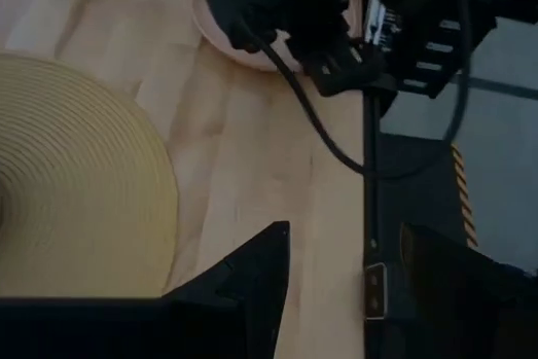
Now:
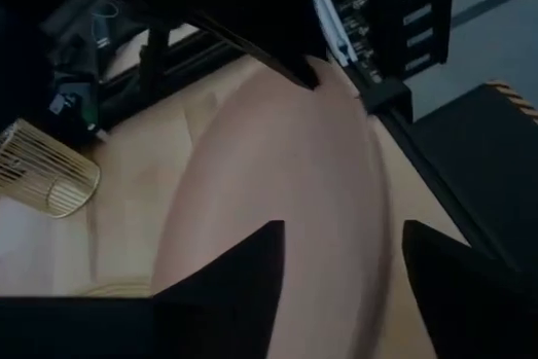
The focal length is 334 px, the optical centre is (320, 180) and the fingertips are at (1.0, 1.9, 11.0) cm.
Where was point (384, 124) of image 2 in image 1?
[363, 101]
